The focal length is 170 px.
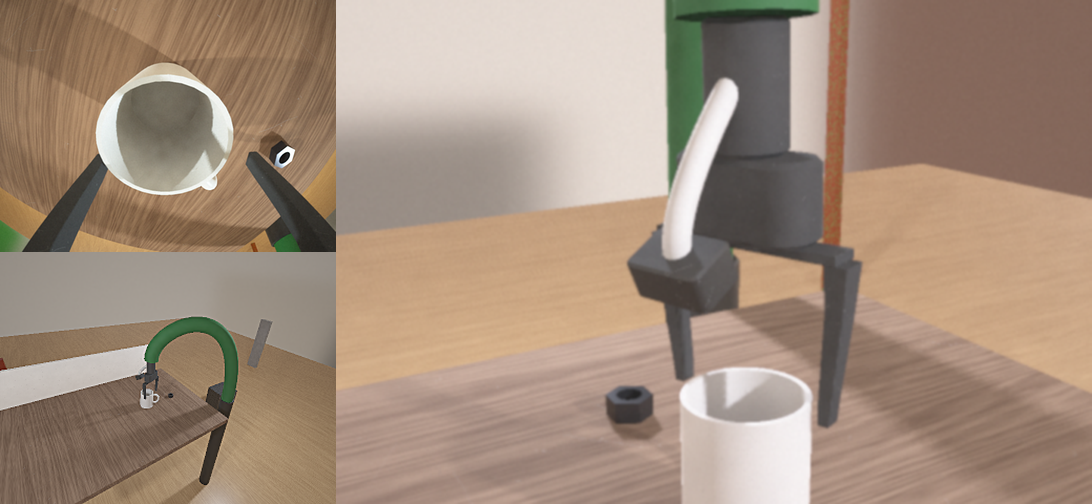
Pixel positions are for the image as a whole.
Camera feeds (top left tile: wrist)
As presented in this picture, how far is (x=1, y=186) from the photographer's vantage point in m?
0.248

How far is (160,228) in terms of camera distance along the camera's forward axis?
10.70 inches

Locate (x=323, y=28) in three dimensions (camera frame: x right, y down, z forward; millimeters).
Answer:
(206, -129, 124)

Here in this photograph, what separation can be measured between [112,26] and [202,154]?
14.3 cm

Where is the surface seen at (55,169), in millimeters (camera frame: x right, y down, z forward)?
(-174, 67, 211)

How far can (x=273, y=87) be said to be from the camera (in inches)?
6.42

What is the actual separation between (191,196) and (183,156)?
130 mm

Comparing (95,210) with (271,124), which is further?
(95,210)

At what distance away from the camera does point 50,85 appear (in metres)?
0.158

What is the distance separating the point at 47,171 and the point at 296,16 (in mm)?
412

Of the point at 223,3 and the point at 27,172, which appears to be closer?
the point at 223,3

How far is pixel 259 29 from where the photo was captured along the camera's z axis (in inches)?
5.36

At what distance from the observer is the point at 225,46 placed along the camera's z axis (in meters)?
0.146

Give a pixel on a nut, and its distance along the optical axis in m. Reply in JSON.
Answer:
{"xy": [278, 151], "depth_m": 0.183}

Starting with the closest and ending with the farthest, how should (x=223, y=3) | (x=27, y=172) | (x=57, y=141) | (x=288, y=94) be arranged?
(x=223, y=3) → (x=288, y=94) → (x=57, y=141) → (x=27, y=172)

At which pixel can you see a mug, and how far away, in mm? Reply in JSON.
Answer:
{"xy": [164, 132], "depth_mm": 178}

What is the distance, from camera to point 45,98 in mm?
165

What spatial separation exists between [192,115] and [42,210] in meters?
0.386

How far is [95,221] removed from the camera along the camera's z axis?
0.877ft
